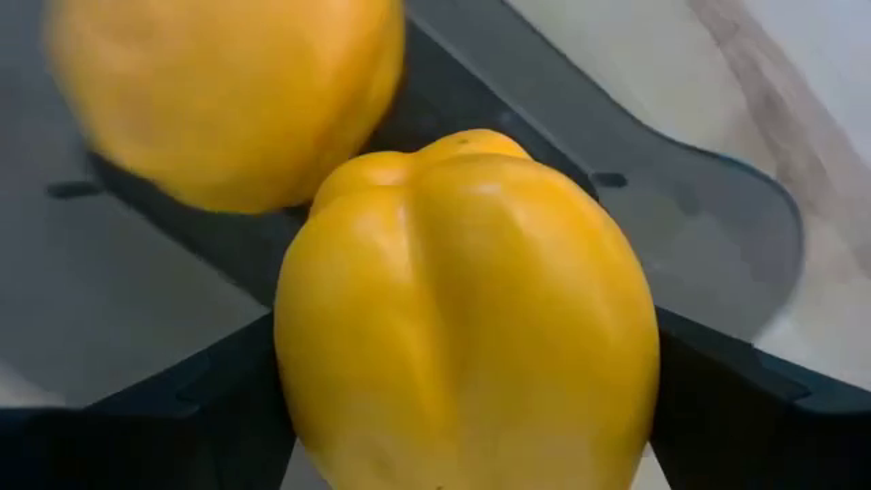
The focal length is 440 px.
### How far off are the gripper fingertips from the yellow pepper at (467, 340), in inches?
approximately 1.5 inches

